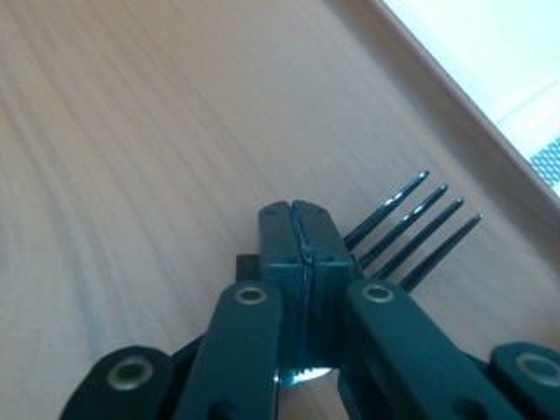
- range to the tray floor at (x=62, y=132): 12.0 cm
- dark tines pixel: (x=420, y=237)
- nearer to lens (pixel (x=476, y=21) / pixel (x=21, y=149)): Pixel (x=21, y=149)
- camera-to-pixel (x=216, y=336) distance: 5.9 cm
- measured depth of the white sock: Not in the image
